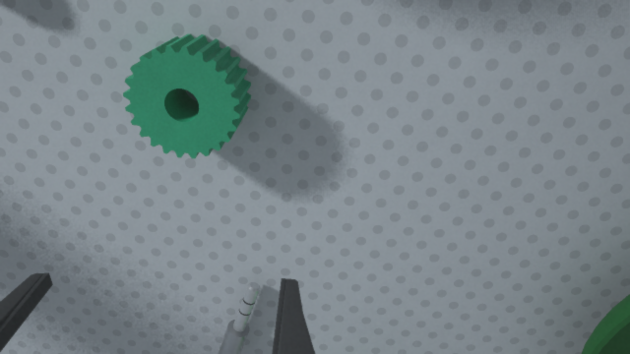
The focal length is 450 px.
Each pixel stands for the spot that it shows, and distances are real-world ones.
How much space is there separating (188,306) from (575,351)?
0.664 feet

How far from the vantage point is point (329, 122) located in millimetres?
185

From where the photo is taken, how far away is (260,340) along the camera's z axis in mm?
243

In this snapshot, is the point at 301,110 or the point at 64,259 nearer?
the point at 301,110

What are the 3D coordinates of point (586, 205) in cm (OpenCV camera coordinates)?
(11.8, 1.2, 19.6)

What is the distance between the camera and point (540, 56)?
6.66 inches

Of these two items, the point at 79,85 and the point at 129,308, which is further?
the point at 129,308

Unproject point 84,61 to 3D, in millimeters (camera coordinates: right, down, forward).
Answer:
(-91, -46, 179)

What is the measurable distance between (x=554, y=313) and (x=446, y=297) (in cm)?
5.5

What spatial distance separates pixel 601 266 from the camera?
0.211 meters

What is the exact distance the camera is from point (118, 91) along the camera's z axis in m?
0.184

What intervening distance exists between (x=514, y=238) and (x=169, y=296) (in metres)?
0.170

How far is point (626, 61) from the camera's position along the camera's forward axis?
0.552 feet

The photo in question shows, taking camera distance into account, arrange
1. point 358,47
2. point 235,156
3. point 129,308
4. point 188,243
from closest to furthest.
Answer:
point 358,47, point 235,156, point 188,243, point 129,308

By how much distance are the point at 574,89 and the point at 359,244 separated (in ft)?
0.357

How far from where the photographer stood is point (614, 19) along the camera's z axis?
0.531 ft

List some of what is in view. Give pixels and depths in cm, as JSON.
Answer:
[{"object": "gear", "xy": [177, 106], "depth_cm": 17.0}, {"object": "plug", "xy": [239, 323], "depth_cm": 22.6}]

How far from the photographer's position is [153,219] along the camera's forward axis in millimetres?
211
